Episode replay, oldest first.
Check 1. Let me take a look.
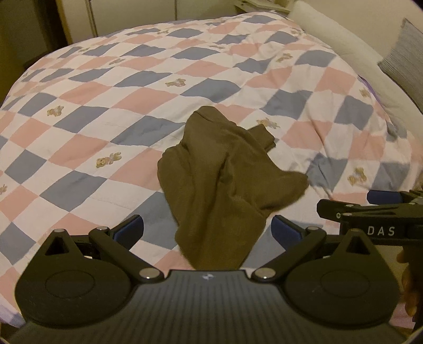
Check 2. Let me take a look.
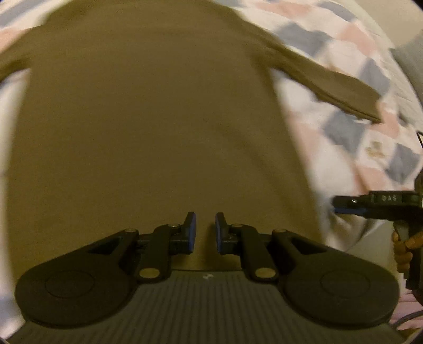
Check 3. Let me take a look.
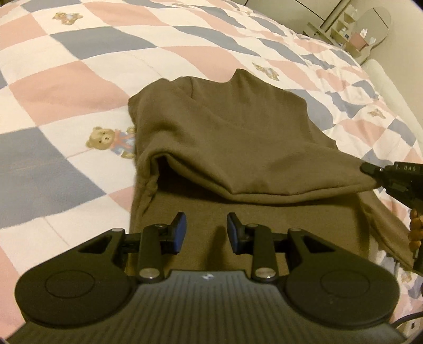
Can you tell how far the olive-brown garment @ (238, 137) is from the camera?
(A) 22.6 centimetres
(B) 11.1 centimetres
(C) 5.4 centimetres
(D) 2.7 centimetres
(A) 22.6 centimetres
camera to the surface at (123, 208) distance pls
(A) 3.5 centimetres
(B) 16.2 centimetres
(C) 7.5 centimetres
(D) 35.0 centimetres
(B) 16.2 centimetres
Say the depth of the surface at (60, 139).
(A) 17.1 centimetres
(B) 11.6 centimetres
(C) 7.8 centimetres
(A) 17.1 centimetres
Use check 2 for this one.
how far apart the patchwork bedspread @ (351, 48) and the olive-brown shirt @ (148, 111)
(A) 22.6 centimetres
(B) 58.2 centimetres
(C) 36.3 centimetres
(B) 58.2 centimetres
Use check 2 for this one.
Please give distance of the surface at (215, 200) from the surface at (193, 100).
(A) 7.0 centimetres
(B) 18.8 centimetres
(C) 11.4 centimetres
(C) 11.4 centimetres
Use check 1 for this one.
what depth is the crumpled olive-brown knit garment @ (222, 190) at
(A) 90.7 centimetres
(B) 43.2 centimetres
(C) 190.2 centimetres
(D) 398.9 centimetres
(B) 43.2 centimetres
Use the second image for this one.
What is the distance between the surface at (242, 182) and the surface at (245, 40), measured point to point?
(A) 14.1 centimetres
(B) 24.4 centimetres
(B) 24.4 centimetres
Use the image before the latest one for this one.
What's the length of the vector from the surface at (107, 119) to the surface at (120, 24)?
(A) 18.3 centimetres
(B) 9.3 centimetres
(A) 18.3 centimetres
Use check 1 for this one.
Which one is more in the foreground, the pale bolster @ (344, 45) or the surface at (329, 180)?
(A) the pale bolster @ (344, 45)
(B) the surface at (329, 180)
(B) the surface at (329, 180)
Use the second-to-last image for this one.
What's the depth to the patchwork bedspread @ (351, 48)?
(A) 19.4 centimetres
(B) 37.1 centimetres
(B) 37.1 centimetres
